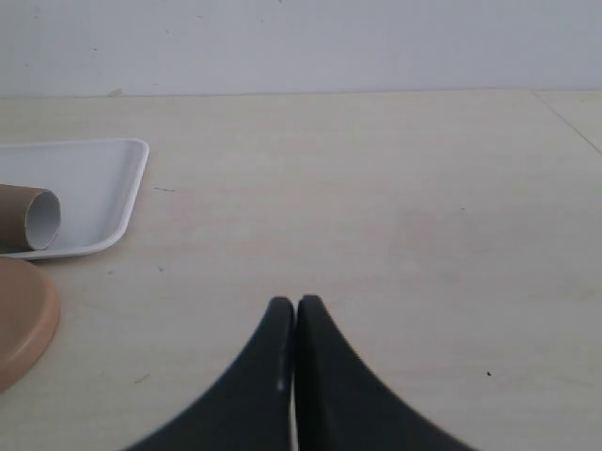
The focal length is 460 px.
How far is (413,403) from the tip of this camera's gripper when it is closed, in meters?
0.201

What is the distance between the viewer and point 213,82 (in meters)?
0.680

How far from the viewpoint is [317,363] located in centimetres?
8.5

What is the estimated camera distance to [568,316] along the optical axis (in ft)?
1.121

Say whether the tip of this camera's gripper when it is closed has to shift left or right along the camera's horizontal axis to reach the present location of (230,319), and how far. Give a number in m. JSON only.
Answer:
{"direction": "left", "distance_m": 0.050}

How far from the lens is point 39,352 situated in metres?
0.316

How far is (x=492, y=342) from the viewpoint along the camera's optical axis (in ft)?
1.060

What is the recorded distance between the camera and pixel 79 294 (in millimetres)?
363

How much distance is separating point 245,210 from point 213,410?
38.7 cm

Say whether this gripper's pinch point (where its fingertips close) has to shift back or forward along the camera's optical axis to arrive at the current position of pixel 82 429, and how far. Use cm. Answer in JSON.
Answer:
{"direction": "forward", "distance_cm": 15.4}

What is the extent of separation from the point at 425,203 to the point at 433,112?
8.88 inches

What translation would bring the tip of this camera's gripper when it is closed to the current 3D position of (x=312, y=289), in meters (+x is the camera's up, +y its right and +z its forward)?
(-0.034, 0.011, 0.245)

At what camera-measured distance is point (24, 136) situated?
0.583 m

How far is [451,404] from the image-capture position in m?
0.285

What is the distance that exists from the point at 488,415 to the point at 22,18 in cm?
69.0

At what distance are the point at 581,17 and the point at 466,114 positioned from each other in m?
0.217

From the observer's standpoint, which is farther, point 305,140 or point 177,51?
point 177,51

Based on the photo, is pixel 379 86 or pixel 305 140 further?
pixel 379 86

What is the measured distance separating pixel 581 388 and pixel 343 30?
515 mm

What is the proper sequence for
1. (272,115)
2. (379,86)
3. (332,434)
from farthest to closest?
1. (379,86)
2. (272,115)
3. (332,434)

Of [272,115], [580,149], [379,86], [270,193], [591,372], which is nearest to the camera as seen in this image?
[591,372]

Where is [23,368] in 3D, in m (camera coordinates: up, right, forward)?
(-0.106, -0.180, 0.305)

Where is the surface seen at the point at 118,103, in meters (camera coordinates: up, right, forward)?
(0.147, -0.260, 0.669)

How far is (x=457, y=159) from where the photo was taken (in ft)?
1.743

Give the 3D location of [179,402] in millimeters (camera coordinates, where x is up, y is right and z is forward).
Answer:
(-121, -74, 288)

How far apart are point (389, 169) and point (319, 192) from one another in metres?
0.091

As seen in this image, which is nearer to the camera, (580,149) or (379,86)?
(580,149)
